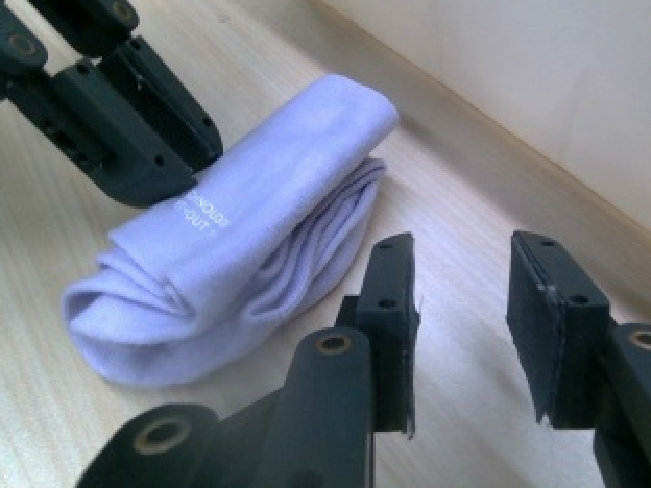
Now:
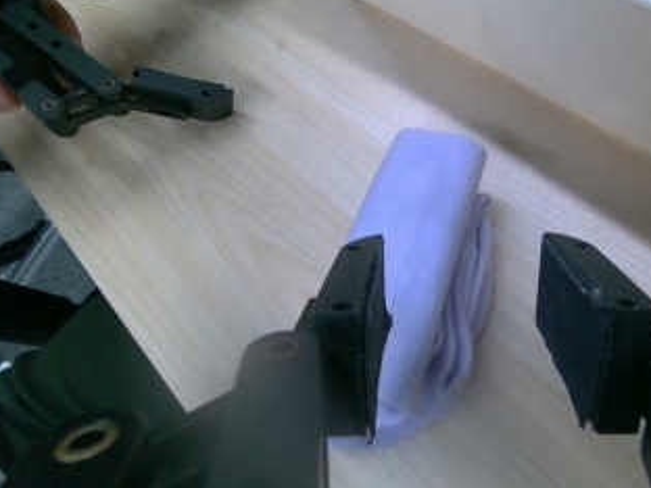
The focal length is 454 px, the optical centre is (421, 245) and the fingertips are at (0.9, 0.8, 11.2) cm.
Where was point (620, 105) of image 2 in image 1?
[539, 101]
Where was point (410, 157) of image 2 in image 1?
[322, 97]
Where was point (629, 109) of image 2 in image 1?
[545, 105]
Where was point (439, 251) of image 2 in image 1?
[312, 173]
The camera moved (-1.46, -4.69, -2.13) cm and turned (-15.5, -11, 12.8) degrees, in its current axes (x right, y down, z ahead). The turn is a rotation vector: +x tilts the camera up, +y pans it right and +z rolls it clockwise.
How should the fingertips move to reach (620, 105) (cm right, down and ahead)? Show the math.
Same point in image 1: (539, 101)
Lens distortion: small
Without the rotation = (539, 101) rotated by (15.5, 11, -12.8) degrees = (605, -108)
Shift in y = -108 - 105 = -213 px
Pixels from centre = -108 - 245 = -353 px
Depth = (focal length * move down - pixels from centre * move ahead) / shift = (454 * (-4.69) - (-353) * (-2.13)) / (-213) = (-2129.26 - 751.89) / (-213) = -2881.15 / (-213) = 13.5 cm
Right of the camera = (x - centre x) * depth / focal length = (620 - 421) * 13.5 / 454 = 5.9 cm
Down from the camera = (y - centre y) * depth / focal length = (105 - 245) * 13.5 / 454 = -4.2 cm
Offset = (right, down, depth) - fingertips = (5.9, -4.2, 13.5) - (0.9, 0.8, 11.2) = (5.0, -5.0, 2.3) cm
Between the fingers? no
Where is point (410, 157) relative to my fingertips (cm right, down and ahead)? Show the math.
Same point in image 1: (322, 97)
Lens distortion: small
Without the rotation = (322, 97) rotated by (15.5, 11, -12.8) degrees = (356, -28)
Shift in y = -28 - 157 = -185 px
Pixels from centre = -28 - 245 = -273 px
Depth = (focal length * move down - pixels from centre * move ahead) / shift = (454 * (-4.69) - (-273) * (-2.13)) / (-185) = (-2129.26 - 581.49) / (-185) = -2710.75 / (-185) = 14.7 cm
Right of the camera = (x - centre x) * depth / focal length = (410 - 421) * 14.7 / 454 = -0.4 cm
Down from the camera = (y - centre y) * depth / focal length = (157 - 245) * 14.7 / 454 = -2.8 cm
Offset = (right, down, depth) - fingertips = (-0.4, -2.8, 14.7) - (0.9, 0.8, 11.2) = (-1.3, -3.6, 3.5) cm
Between the fingers? no
